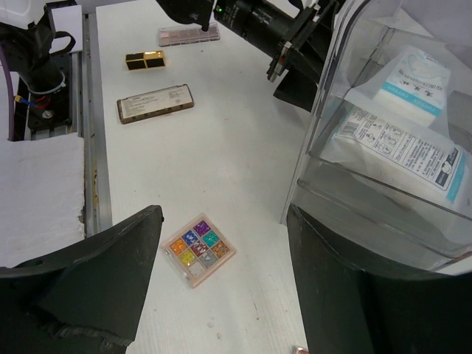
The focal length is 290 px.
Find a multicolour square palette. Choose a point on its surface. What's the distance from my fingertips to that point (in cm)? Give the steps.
Where the fingertips would meet: at (223, 213), depth ≈ 14.9 cm
Multicolour square palette: at (199, 248), depth ≈ 37.3 cm
Forward = object depth - fingertip depth = 37.3 - 14.9 = 22.4 cm
Right of the fingertips ≈ -4.1 cm
Down from the fingertips ≈ 7.1 cm
Total distance = √(forward² + right² + down²) = √(22.4² + (-4.1)² + 7.1²) = 23.9 cm
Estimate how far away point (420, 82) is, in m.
0.306
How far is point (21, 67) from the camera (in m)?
0.462
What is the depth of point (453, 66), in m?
0.335
